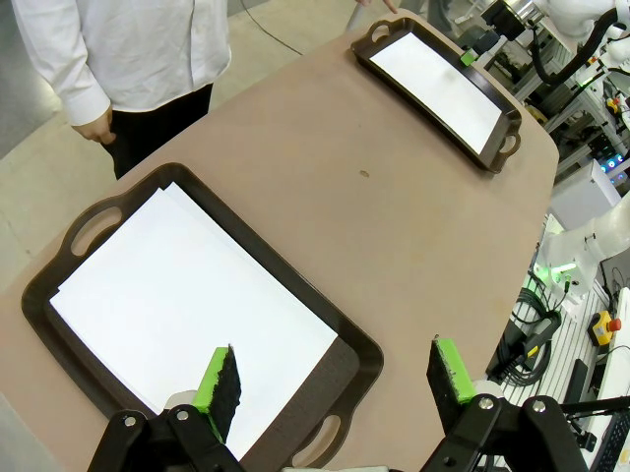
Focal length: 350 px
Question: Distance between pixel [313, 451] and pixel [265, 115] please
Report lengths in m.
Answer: 0.493

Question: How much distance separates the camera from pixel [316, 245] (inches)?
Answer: 19.3

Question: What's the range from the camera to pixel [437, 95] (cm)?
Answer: 68.7

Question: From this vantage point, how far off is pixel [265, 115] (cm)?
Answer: 53.4

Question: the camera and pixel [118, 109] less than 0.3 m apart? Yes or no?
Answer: no

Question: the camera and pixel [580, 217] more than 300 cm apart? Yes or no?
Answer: no

